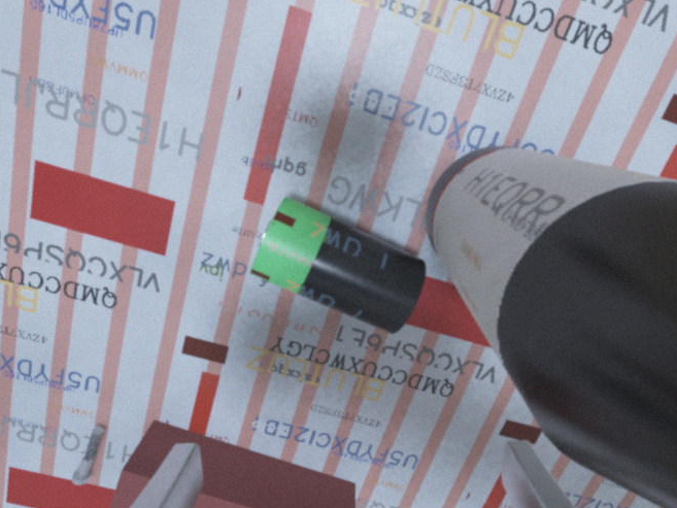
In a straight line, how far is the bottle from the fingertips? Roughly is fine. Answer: 8 cm
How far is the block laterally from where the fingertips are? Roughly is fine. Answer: Left: 5 cm
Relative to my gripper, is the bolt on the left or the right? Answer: Left
